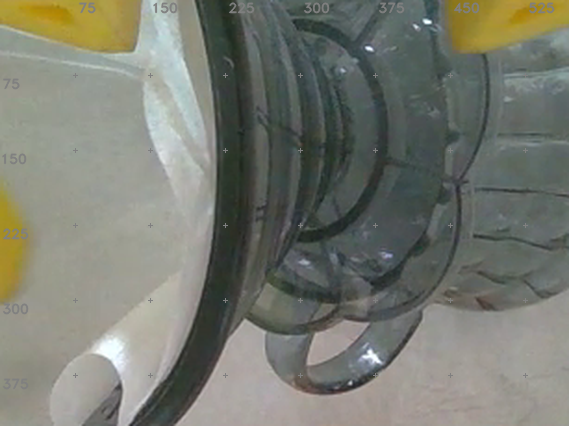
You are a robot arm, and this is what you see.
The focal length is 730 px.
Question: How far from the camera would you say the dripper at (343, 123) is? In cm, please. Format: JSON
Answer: {"estimate_cm": 15.4}

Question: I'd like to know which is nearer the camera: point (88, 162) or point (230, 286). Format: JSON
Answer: {"estimate": "point (230, 286)"}

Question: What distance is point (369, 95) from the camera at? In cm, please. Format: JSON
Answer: {"estimate_cm": 15.3}

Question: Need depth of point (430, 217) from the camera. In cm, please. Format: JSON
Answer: {"estimate_cm": 15.2}

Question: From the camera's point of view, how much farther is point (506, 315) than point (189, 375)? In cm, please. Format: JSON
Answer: {"estimate_cm": 15.0}

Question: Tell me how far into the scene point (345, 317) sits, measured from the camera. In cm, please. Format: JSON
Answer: {"estimate_cm": 16.5}

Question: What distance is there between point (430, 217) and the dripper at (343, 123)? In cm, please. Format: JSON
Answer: {"estimate_cm": 2.7}

